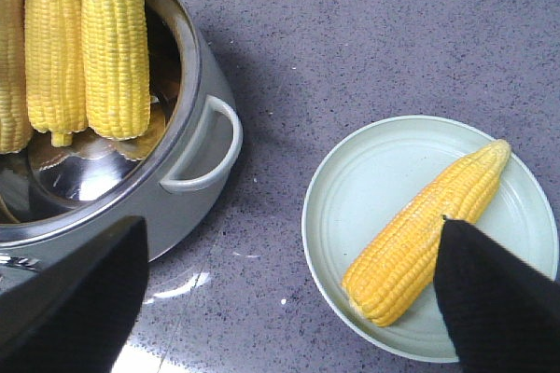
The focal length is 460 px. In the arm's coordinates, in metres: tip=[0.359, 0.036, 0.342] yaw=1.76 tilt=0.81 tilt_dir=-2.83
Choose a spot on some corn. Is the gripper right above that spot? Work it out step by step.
Corn: pixel (391, 272)
Going straight down, the gripper lands at: (333, 319)
Gap right in the image ≈ 0.044 m
Gap up in the image ≈ 0.029 m
Image right, in the arm's axes = (cos(yaw), sin(yaw)) = (cos(1.76), sin(1.76)) = (-0.188, 0.982)
Image up, in the arm's axes = (-sin(yaw), cos(yaw)) = (-0.982, -0.188)
Move = gap right * image right + gap up * image up = 0.044 * (-0.188, 0.982) + 0.029 * (-0.982, -0.188) = (-0.037, 0.038) m
New position = tip + move = (0.359, 0.036) + (-0.037, 0.038) = (0.322, 0.074) m
Length of the move = sqrt((-0.037)^2 + 0.038^2) = 0.053 m
Lined up (within 0.02 m)? 0.053 >= 0.02, so no
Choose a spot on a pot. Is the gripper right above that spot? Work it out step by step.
Pot: pixel (63, 195)
Going straight down, the gripper lands at: (333, 319)
Gap right in the image ≈ -0.231 m
Gap up in the image ≈ 0.098 m
Image right, in the arm's axes = (cos(yaw), sin(yaw)) = (cos(1.76), sin(1.76)) = (-0.188, 0.982)
Image up, in the arm's axes = (-sin(yaw), cos(yaw)) = (-0.982, -0.188)
Move = gap right * image right + gap up * image up = -0.231 * (-0.188, 0.982) + 0.098 * (-0.982, -0.188) = (-0.053, -0.245) m
New position = tip + move = (0.359, 0.036) + (-0.053, -0.245) = (0.306, -0.209) m
Length of the move = sqrt((-0.053)^2 + (-0.245)^2) = 0.251 m
Lined up (within 0.02 m)? 0.251 >= 0.02, so no
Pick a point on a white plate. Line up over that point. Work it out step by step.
White plate: pixel (372, 173)
Going straight down, the gripper lands at: (333, 319)
Gap right in the image ≈ 0.038 m
Gap up in the image ≈ 0.119 m
Image right, in the arm's axes = (cos(yaw), sin(yaw)) = (cos(1.76), sin(1.76)) = (-0.188, 0.982)
Image up, in the arm's axes = (-sin(yaw), cos(yaw)) = (-0.982, -0.188)
Move = gap right * image right + gap up * image up = 0.038 * (-0.188, 0.982) + 0.119 * (-0.982, -0.188) = (-0.124, 0.015) m
New position = tip + move = (0.359, 0.036) + (-0.124, 0.015) = (0.235, 0.051) m
Length of the move = sqrt((-0.124)^2 + 0.015^2) = 0.125 m
Lined up before moving (within 0.02 m)? 0.125 >= 0.02, so no
